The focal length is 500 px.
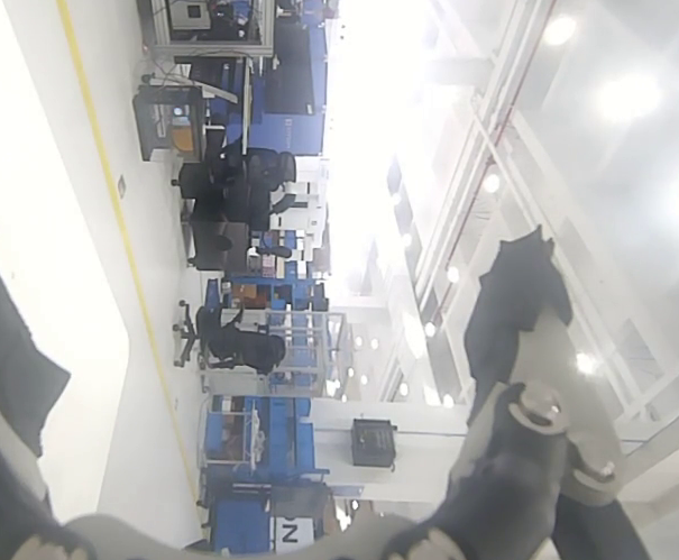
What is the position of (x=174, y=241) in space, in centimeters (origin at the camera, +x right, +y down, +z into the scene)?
(-160.1, -37.0, 449.2)

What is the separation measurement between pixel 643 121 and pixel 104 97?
17.988 ft

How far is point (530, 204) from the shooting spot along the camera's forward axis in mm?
7180

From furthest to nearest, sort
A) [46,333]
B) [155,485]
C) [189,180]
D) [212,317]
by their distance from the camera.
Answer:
1. [212,317]
2. [189,180]
3. [155,485]
4. [46,333]

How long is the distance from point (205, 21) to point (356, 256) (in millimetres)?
5382

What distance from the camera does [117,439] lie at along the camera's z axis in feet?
9.914

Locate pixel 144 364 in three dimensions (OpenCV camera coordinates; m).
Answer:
(-1.486, 0.615, 3.581)

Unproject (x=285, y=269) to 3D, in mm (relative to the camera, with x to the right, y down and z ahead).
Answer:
(-896, -183, 7430)

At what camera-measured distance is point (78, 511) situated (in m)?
0.704

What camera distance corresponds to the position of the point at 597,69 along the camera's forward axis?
6268mm

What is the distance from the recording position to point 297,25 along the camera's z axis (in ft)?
12.310

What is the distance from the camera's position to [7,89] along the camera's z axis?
1.412ft

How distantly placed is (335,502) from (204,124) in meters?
6.232

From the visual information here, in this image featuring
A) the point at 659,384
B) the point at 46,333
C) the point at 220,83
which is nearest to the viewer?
the point at 46,333

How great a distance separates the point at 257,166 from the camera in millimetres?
4709

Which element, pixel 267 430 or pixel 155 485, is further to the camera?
pixel 267 430

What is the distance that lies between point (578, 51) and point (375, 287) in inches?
167.23

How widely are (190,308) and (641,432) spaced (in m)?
4.811

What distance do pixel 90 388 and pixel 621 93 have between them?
21.816ft

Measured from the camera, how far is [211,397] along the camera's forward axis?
710.3 cm

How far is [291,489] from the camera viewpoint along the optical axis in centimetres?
722.3

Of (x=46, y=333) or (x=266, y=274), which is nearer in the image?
(x=46, y=333)

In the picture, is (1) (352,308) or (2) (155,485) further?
(1) (352,308)
